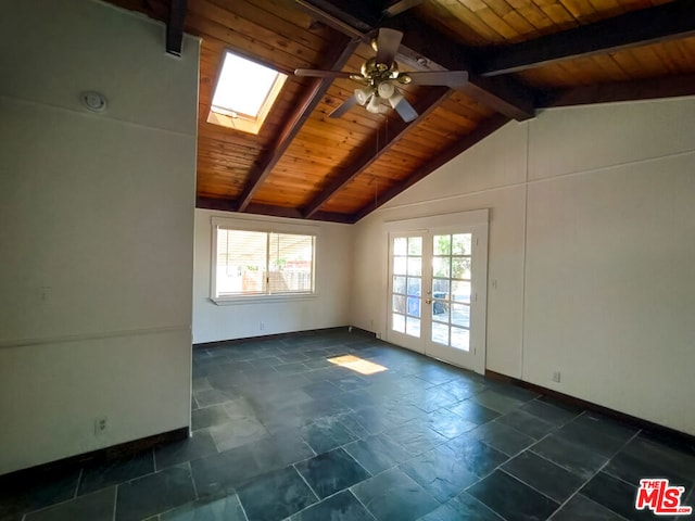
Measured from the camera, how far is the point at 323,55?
116 inches

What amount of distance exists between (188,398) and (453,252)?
371cm

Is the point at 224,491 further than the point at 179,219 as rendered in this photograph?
No

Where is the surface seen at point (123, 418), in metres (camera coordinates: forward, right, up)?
(2.38, -1.68, -1.18)

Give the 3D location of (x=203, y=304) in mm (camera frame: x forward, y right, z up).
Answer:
(5160, -2341, -716)

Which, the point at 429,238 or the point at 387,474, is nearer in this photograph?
the point at 387,474

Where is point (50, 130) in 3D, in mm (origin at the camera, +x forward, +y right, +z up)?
(2131, -1996, 872)

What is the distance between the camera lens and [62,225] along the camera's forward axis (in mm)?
2176

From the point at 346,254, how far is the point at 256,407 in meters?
3.98

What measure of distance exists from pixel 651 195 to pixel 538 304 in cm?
146

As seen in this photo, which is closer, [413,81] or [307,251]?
[413,81]

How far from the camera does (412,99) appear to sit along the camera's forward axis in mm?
3521

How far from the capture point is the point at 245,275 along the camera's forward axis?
557 centimetres

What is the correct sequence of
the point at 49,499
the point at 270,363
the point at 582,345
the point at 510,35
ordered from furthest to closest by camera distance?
1. the point at 270,363
2. the point at 582,345
3. the point at 510,35
4. the point at 49,499

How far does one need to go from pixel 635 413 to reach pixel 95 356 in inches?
181

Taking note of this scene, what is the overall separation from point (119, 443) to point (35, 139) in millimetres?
2210

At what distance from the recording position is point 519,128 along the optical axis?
3879 millimetres

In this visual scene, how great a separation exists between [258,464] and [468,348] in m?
3.13

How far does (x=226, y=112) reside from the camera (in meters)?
3.61

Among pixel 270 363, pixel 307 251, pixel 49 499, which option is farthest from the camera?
pixel 307 251

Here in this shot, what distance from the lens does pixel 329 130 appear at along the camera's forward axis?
3906 mm

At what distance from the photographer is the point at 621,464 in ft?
7.84

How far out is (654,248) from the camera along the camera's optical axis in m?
2.87
